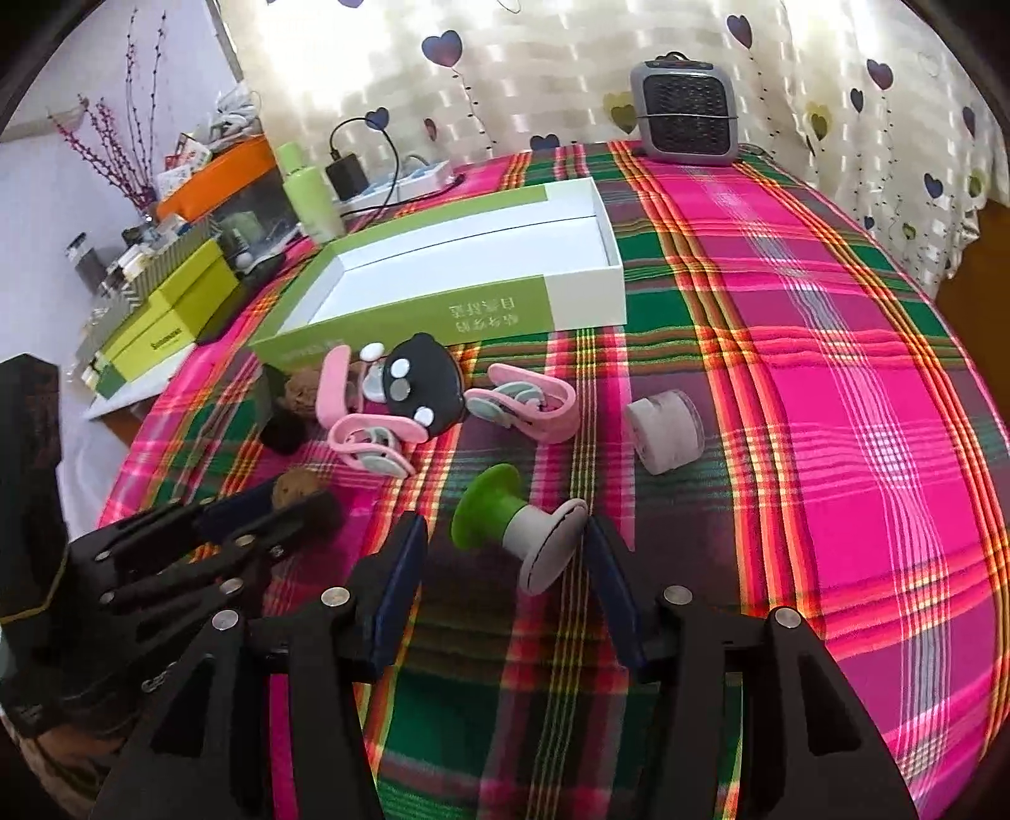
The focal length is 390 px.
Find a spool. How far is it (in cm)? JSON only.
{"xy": [492, 511], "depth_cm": 11.8}
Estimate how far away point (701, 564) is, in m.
0.11
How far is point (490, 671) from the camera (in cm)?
10.6
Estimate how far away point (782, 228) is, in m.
0.21
